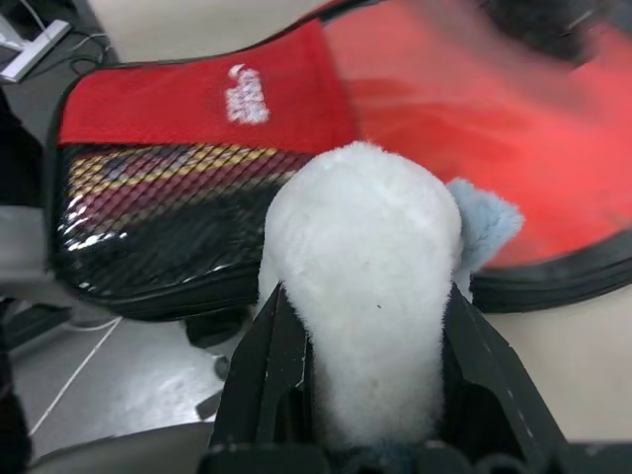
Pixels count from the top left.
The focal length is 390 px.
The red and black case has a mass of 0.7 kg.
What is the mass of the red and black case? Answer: The red and black case has a mass of 0.7 kg.
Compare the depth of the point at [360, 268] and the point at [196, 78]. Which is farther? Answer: point at [196, 78]
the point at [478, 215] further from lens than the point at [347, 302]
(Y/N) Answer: Y.
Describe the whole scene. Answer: A black gripper holds a soft white plush item with a blue-grey piece sticking out at its side. Behind it, a red and black case with a mesh pocket lies on a pale tabletop. A grey floor, some cables and parts of furniture can be seen to the left.
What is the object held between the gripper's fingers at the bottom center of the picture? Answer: A white fluffy plush item
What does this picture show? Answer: A gripper is holding a white fluffy object above a pale surface with a red and black zippered case on it.
